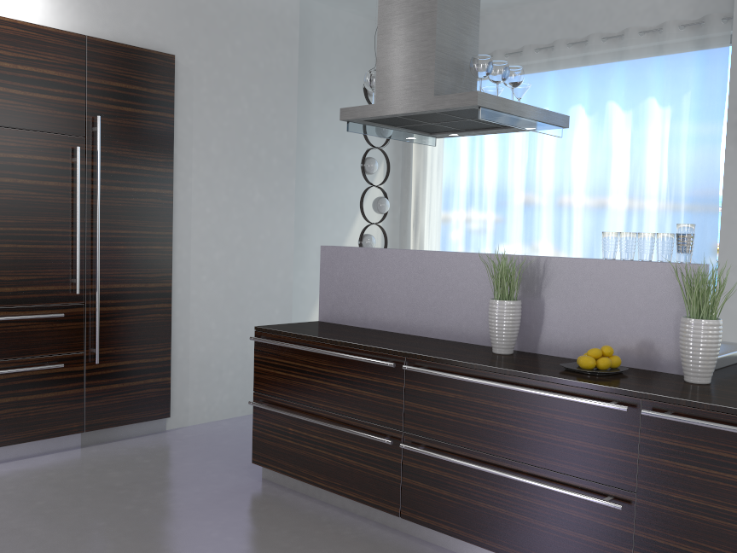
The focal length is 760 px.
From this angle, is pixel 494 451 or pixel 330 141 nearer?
pixel 494 451

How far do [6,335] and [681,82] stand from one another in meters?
5.12

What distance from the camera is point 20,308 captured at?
4367 mm

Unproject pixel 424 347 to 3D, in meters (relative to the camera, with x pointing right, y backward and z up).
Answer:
(0.26, -3.53, -0.33)

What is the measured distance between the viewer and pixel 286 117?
5757mm

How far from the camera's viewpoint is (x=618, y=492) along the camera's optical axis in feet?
8.84

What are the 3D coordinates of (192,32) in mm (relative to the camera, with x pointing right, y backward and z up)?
(-1182, -5134, 1635)

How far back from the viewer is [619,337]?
125 inches

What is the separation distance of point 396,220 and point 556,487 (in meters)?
5.39

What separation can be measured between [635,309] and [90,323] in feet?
10.5

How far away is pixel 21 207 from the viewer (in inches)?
171

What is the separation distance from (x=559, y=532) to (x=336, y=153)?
5072 mm

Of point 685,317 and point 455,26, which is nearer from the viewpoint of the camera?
point 685,317

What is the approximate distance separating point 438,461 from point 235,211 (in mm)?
2837

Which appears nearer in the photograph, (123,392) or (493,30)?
(123,392)

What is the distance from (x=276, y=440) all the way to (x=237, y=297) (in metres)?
1.73

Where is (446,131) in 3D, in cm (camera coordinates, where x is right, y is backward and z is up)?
(50, -481, 92)

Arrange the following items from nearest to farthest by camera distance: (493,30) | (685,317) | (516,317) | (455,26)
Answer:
(685,317)
(516,317)
(455,26)
(493,30)

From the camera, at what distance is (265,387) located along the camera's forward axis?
4.09 m

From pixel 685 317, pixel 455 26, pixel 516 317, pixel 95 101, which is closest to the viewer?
pixel 685 317

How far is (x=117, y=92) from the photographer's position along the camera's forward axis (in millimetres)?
4711

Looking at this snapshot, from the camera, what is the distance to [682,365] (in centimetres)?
286

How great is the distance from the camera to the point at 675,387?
2.73 m
